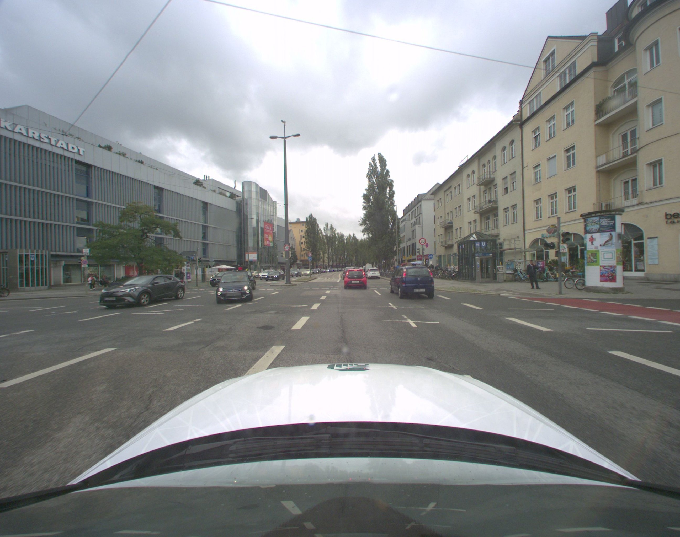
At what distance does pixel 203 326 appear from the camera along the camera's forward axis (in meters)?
6.97

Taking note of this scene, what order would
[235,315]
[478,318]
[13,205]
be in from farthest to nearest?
[13,205], [235,315], [478,318]

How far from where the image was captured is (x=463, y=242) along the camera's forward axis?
71.9 feet

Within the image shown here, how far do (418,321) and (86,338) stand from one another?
829cm

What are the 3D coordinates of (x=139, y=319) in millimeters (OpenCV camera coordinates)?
(-6875, 1737, 8544)

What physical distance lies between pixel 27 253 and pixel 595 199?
55613mm

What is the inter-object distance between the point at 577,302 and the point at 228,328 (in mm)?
12379

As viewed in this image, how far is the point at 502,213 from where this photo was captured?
33482 millimetres

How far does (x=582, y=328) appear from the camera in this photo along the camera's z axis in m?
6.04

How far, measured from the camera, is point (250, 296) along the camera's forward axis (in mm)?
12462

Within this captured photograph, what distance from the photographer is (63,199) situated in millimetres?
34390

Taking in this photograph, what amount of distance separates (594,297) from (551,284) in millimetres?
6224

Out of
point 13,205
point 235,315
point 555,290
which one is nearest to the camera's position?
point 235,315

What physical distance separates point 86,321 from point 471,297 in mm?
15463

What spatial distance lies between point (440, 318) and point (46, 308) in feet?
61.6

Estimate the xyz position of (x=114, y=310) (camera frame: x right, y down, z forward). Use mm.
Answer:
(-9878, 1858, 10900)

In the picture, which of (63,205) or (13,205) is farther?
(63,205)

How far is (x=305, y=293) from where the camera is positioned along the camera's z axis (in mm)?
15364

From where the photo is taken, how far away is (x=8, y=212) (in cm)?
3006

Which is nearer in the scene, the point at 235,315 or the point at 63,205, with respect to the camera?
the point at 235,315

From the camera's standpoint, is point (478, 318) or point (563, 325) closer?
point (563, 325)

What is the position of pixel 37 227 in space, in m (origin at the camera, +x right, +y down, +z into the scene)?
(-38.54, -4.82, 31.91)

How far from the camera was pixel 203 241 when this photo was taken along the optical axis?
5797 centimetres
